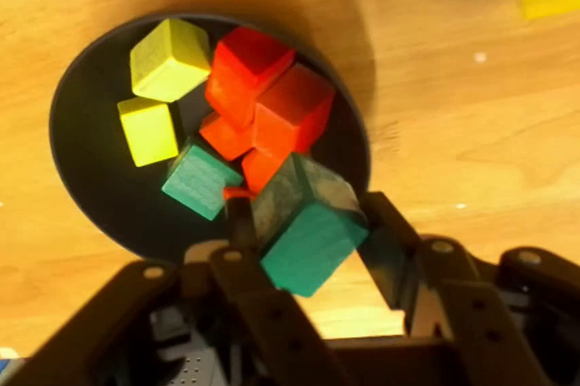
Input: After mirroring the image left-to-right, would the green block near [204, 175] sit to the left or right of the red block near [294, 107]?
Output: right
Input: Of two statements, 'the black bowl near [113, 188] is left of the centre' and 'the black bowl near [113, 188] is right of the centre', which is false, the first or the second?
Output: the second
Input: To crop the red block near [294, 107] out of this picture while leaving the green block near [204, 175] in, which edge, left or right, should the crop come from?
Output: right
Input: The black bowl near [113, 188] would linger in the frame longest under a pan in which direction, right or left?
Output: left
